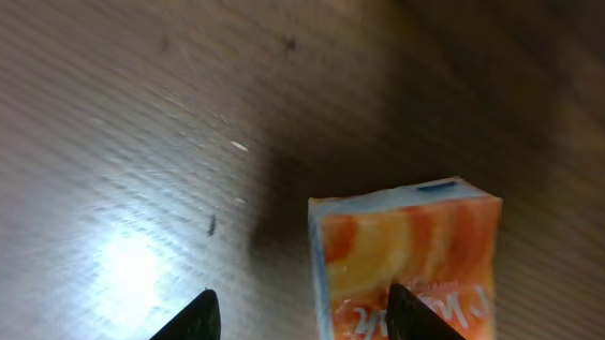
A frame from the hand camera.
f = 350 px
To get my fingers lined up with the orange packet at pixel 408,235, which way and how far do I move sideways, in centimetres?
3.0 to the right
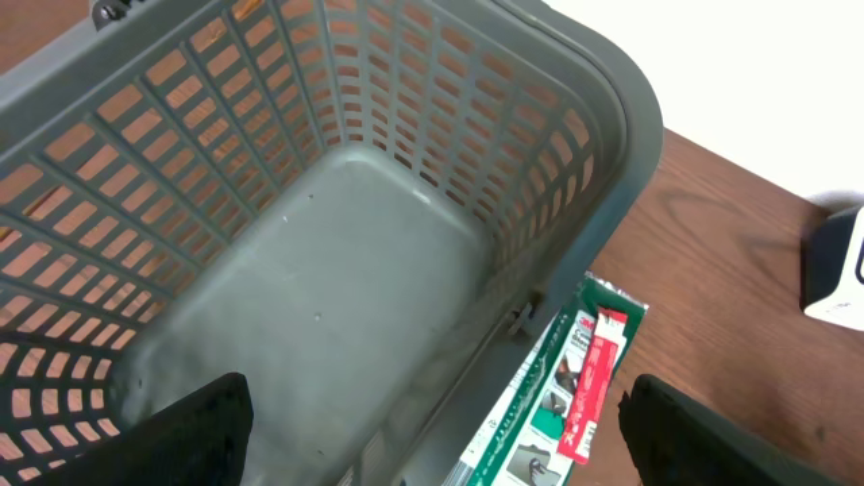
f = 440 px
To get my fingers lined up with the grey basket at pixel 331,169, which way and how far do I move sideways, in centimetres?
11.7 to the left
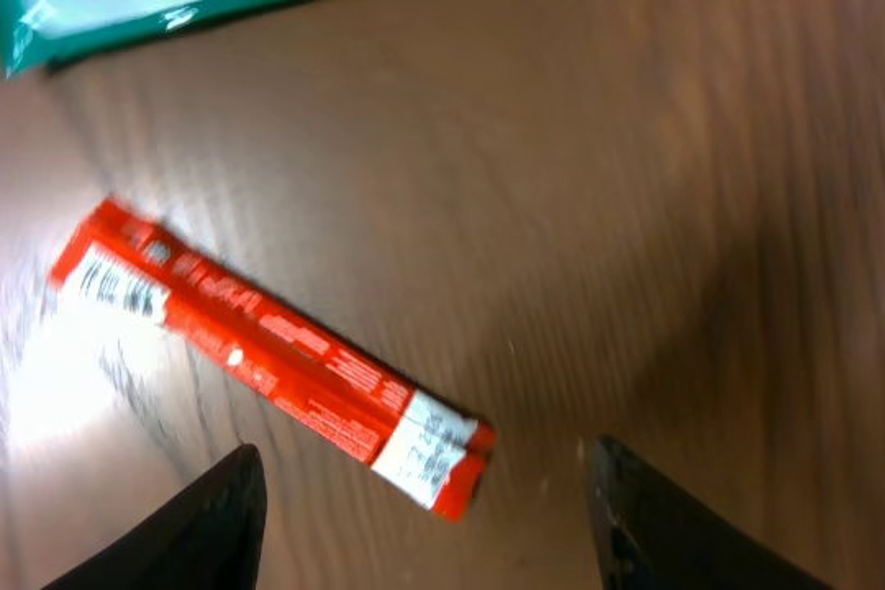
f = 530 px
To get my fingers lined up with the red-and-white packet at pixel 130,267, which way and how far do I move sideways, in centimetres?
9.5 to the left
